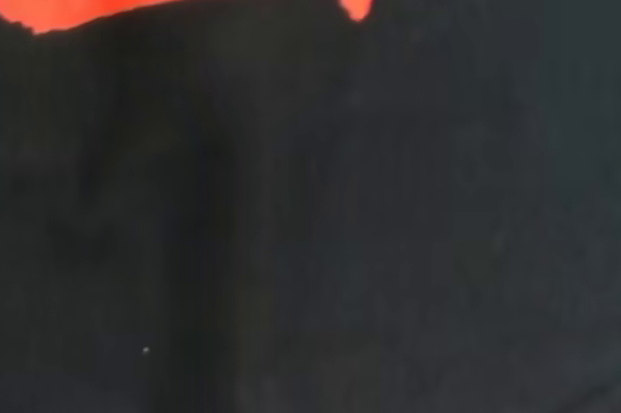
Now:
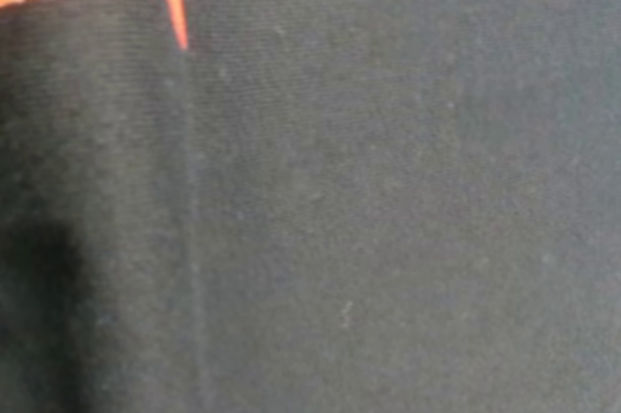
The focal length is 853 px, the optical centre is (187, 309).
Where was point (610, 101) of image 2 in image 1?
out of view
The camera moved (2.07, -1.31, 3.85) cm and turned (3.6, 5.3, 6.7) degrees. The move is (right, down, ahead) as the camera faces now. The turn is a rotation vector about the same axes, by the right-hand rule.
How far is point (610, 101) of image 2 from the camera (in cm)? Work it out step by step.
Same point in image 1: out of view, so can't triangulate
Depth by eye ≈ 17.7 cm
